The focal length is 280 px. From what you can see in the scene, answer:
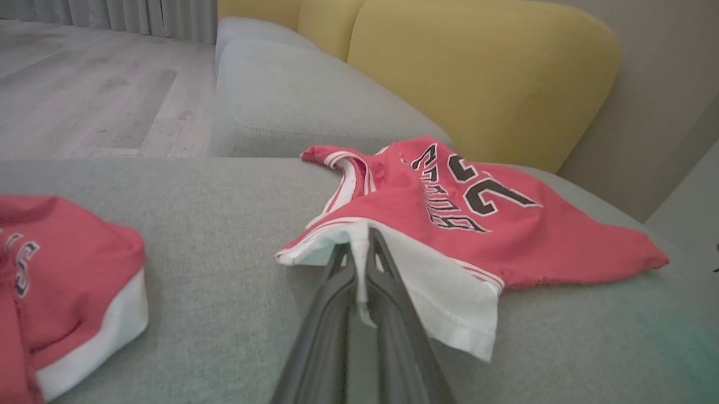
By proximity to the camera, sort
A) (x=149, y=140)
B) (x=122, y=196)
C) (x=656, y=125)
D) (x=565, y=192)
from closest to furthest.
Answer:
(x=122, y=196), (x=565, y=192), (x=656, y=125), (x=149, y=140)

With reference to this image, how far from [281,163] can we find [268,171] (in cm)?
3.0

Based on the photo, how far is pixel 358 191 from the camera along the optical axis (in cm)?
26.7

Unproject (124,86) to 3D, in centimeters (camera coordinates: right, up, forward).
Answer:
(-120.3, 59.3, 140.1)

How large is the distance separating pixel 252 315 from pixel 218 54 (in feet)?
5.477

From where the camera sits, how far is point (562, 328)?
194 mm

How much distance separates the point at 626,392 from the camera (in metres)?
0.167

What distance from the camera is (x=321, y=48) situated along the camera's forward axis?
5.728ft

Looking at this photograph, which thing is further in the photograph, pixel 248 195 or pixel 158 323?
pixel 248 195

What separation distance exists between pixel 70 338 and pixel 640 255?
458mm

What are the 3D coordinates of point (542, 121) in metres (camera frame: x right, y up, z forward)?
(0.430, 0.190, 0.650)

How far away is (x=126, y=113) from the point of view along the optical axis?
1.158 metres

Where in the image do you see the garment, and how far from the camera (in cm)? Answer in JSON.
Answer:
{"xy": [507, 242], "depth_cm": 23.8}

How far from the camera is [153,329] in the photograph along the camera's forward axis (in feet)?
0.435

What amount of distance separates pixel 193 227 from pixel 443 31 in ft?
2.951

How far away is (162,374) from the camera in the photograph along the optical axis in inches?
4.65

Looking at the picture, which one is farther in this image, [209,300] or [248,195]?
[248,195]

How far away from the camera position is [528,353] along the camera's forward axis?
0.171m
